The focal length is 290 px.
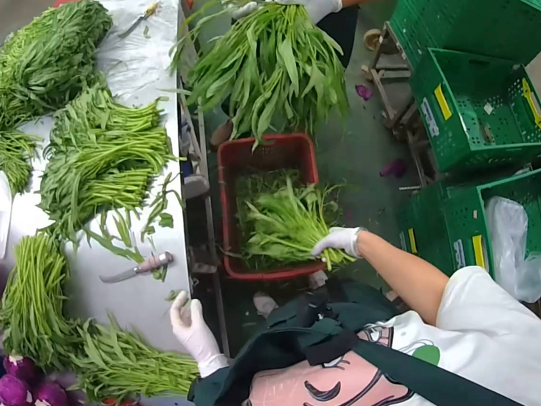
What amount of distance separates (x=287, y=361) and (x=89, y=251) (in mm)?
579

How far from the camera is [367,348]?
0.819 ft

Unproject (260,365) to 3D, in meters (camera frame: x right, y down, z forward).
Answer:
(-0.008, 0.185, 0.297)

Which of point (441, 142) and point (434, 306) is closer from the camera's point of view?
point (434, 306)

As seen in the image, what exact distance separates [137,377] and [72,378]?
26.1cm

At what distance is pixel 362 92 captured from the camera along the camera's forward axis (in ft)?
5.380

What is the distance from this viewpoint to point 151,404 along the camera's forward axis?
549mm

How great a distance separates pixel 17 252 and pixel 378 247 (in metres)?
0.831

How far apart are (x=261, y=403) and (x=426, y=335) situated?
172mm

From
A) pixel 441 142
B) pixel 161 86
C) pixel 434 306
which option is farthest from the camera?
pixel 441 142

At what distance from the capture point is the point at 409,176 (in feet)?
4.860

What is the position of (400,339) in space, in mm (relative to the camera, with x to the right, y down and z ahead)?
(127, 130, 239)

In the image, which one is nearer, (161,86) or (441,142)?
(161,86)

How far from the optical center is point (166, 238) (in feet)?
2.105

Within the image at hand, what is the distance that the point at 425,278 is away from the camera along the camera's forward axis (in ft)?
1.342

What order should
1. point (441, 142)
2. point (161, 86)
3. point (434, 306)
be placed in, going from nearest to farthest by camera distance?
1. point (434, 306)
2. point (161, 86)
3. point (441, 142)

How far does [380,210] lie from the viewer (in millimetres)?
1468

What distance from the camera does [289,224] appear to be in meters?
0.654

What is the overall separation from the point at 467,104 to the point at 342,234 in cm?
97.0

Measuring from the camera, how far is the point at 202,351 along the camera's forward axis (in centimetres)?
41.5

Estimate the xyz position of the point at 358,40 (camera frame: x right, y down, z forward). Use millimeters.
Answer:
(598, -1048, 1640)

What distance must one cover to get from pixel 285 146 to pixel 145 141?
2.462 feet
